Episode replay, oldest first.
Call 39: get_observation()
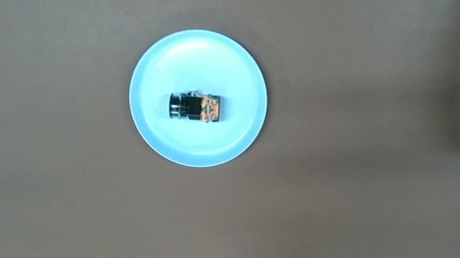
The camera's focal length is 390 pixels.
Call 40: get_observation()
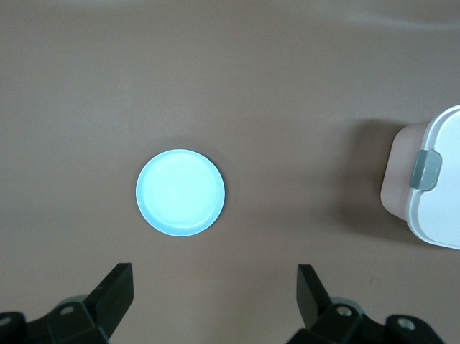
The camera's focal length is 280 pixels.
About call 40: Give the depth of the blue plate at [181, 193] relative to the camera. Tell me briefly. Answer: The blue plate at [181, 193] sits 0.598m from the camera.
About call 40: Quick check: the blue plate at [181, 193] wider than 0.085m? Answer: yes
